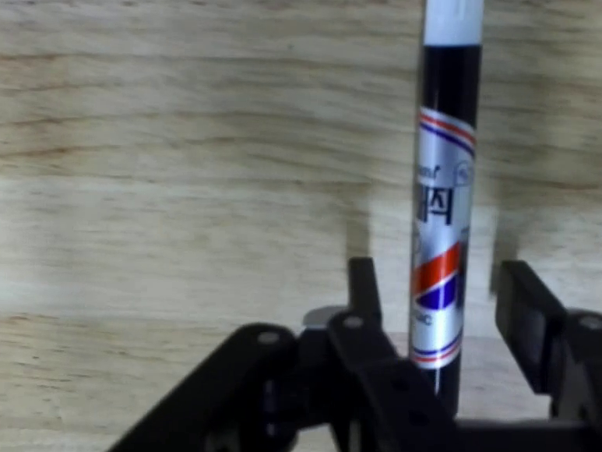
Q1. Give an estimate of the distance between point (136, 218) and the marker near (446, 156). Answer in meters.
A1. approx. 0.105m

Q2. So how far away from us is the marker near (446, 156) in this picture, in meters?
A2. approx. 0.132m

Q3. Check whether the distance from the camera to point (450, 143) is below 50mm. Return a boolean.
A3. false

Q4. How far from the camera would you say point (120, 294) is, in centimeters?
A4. approx. 20.0cm

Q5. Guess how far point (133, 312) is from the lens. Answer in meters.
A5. approx. 0.202m

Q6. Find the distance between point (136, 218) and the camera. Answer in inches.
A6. approx. 7.4in

